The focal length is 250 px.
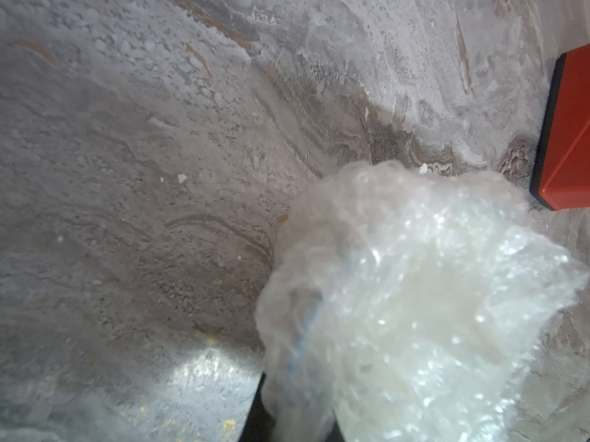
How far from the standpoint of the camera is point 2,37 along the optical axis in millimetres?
79

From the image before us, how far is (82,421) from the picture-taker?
0.092m

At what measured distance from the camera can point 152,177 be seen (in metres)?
0.100

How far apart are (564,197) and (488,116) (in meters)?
0.127

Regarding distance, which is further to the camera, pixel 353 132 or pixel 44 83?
pixel 353 132

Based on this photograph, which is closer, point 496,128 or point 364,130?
point 364,130

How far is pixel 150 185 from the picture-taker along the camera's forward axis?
9.9 cm

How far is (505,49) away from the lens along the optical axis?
0.731 feet

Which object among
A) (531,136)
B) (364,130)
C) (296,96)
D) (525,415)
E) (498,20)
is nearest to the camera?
(296,96)

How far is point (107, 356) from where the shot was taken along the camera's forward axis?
0.095 meters

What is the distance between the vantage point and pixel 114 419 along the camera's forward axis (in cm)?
9.7

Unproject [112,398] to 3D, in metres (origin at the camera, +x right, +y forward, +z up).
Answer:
(-0.072, 0.096, -0.066)

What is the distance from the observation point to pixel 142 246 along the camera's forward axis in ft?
0.324

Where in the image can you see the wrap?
(405,299)

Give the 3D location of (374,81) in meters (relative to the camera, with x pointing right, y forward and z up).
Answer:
(0.048, 0.152, 0.079)

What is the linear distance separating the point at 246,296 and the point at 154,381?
49 millimetres

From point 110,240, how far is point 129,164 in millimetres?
28

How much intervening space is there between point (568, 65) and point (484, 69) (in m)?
0.142
